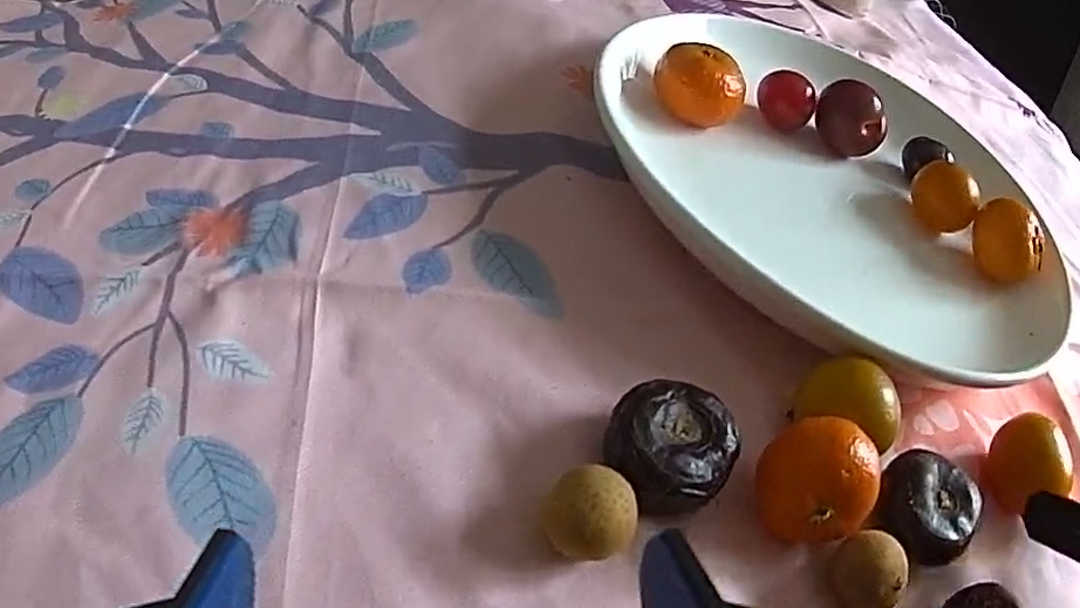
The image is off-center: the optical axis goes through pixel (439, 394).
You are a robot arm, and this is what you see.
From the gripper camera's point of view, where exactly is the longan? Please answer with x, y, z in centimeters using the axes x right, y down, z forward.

(3.8, 4.0, 17.8)

